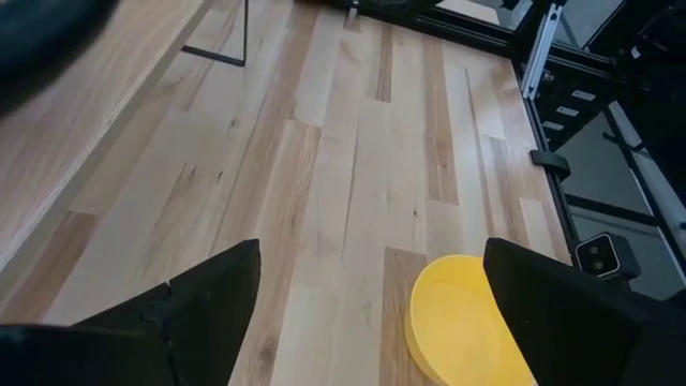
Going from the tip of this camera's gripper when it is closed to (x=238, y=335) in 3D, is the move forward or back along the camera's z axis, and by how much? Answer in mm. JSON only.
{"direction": "back", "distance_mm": 20}

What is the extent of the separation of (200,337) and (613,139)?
109.73 inches

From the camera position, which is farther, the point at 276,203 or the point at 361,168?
the point at 361,168

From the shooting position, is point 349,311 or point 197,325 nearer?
point 197,325

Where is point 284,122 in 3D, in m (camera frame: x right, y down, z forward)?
(-0.075, -0.091, 0.426)

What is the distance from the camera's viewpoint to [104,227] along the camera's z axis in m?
0.304

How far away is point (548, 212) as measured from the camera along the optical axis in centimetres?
44.6

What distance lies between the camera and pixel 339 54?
0.533 meters

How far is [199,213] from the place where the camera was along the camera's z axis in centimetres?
33.3

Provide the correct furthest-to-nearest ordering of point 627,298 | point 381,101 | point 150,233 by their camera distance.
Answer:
point 381,101
point 150,233
point 627,298

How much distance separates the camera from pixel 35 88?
19.0 centimetres

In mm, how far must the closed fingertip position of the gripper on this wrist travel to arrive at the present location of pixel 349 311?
221

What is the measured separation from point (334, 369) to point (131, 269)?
19.0 cm

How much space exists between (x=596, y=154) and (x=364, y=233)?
89.41 inches

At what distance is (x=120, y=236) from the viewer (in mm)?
303

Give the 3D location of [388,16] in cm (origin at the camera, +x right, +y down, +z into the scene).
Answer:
(7.7, -32.2, 61.7)

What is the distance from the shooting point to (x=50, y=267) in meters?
0.276

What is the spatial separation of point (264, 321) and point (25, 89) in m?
0.221

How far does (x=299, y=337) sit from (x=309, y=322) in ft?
0.049

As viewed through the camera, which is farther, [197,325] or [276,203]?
[276,203]

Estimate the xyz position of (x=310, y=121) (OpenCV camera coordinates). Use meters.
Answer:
(-0.044, -0.095, 0.438)

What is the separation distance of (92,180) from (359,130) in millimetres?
295

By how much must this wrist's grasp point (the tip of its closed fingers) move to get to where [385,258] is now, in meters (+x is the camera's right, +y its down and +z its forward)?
(0.030, 0.044, 0.244)

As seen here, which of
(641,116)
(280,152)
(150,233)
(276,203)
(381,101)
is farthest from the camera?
(641,116)

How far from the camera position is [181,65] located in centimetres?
44.0

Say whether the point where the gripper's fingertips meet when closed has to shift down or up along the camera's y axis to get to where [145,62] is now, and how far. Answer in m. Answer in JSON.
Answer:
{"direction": "up", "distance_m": 0.106}

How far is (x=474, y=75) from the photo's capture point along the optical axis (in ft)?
1.933
